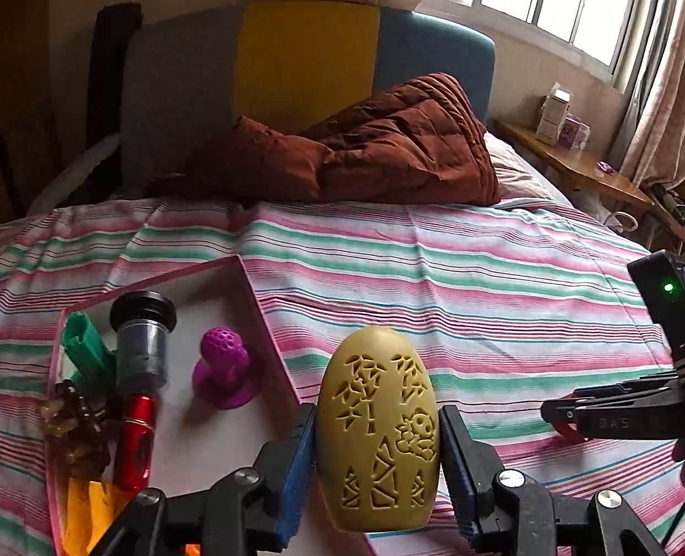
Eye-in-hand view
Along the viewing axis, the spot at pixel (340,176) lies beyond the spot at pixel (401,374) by 0.335 m.
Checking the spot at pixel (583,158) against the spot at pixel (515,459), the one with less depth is the spot at pixel (515,459).
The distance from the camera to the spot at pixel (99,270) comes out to 0.321 m.
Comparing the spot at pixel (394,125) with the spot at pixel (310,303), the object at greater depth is the spot at pixel (394,125).
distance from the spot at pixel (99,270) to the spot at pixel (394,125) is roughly 0.499 m
